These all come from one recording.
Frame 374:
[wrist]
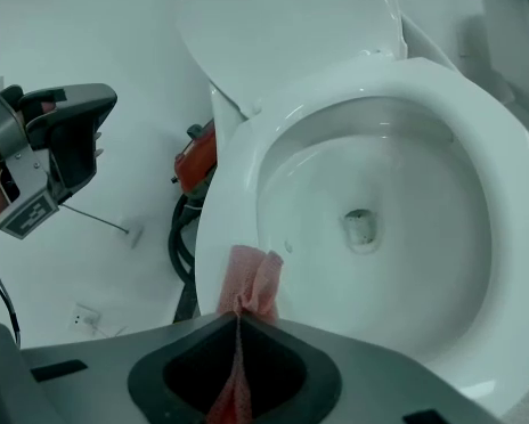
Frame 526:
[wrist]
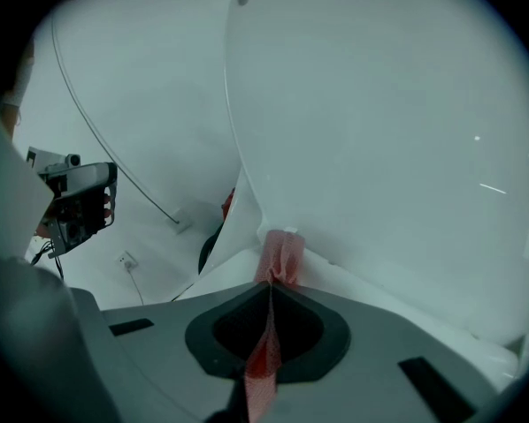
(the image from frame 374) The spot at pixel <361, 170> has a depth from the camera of 0.322 m.
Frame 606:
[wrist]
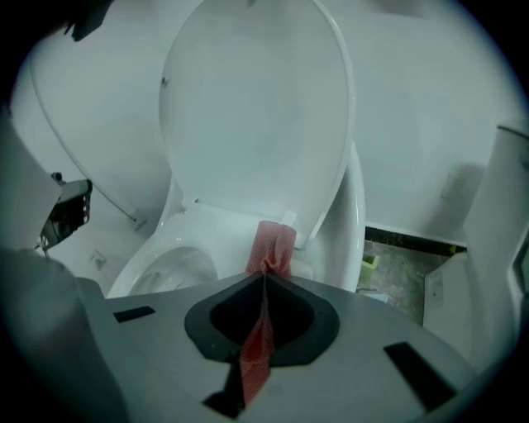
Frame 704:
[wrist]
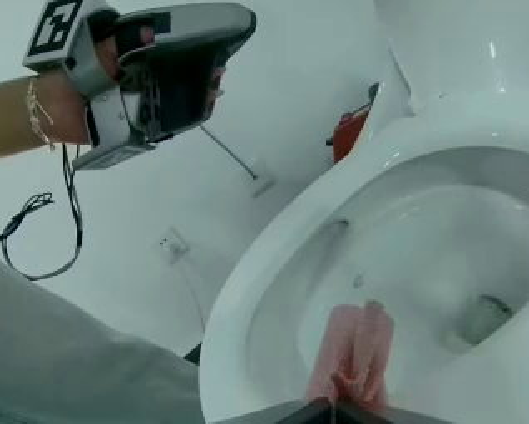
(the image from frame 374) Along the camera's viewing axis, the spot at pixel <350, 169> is 0.329 m out.
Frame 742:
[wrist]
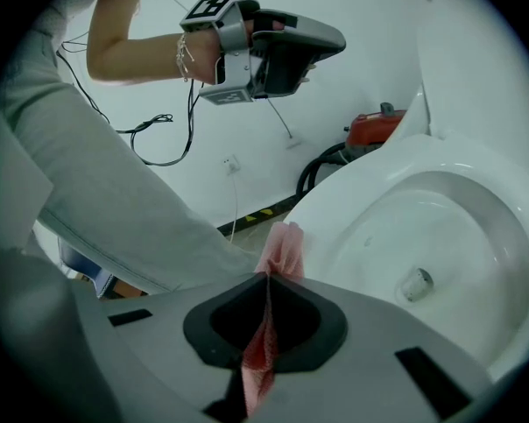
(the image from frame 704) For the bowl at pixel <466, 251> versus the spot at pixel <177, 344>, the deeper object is the spot at pixel <177, 344>.
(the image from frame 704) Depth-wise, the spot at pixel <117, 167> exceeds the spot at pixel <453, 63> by 0.497 m.
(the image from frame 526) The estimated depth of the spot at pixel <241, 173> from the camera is 0.175 m.
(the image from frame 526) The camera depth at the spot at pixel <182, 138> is 0.507 m.
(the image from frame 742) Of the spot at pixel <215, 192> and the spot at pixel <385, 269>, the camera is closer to the spot at pixel <385, 269>.
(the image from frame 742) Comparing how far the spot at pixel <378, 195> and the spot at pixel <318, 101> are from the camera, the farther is the spot at pixel <318, 101>.
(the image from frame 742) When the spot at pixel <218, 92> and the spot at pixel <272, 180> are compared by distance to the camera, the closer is the spot at pixel <218, 92>.
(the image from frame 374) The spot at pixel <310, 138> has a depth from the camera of 0.317 m.
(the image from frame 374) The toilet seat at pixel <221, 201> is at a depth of 0.212 m.
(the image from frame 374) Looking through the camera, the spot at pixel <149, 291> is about 0.512 m away.
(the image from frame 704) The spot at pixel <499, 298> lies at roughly 0.249 m from the camera.
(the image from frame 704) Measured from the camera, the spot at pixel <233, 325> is 0.215 m away.
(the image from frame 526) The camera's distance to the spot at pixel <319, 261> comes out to 0.109 m.
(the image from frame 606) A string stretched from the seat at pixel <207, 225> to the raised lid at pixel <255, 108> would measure 0.186 m.
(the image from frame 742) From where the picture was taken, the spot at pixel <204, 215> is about 0.812 m away.
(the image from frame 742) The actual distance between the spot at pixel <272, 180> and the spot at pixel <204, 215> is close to 0.484 m.
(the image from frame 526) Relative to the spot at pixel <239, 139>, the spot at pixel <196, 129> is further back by 0.379 m.
